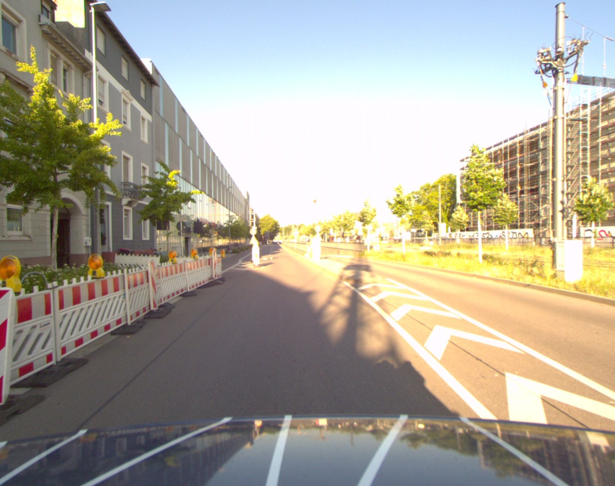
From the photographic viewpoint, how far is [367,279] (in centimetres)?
1326

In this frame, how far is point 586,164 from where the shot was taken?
173 ft

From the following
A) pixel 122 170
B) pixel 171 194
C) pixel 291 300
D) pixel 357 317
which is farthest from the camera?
pixel 122 170

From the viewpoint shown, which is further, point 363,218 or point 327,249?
point 327,249

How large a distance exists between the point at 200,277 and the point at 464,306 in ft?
26.6

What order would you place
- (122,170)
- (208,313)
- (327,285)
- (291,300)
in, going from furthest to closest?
(122,170)
(327,285)
(291,300)
(208,313)

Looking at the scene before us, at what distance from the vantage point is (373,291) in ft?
35.6

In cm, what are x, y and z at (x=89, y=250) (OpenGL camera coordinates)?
(-1198, -41, -1806)

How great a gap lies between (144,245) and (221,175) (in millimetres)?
41697

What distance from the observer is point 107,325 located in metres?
5.39

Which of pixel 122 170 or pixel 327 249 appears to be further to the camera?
pixel 327 249

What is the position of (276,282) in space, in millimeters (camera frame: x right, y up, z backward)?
(-1312, -1607, -13821)

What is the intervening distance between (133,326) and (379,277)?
10476 mm

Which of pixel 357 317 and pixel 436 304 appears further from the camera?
pixel 436 304

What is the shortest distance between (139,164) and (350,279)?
66.8 feet

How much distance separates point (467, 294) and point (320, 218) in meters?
68.1

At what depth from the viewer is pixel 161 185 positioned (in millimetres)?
19460

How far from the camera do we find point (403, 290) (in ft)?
35.9

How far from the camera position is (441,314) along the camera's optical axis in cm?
747

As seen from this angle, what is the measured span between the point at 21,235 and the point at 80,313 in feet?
40.7

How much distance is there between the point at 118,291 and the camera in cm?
588

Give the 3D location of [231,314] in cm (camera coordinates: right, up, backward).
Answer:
(-181, -167, -789)

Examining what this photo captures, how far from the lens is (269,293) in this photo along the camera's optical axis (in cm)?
1097
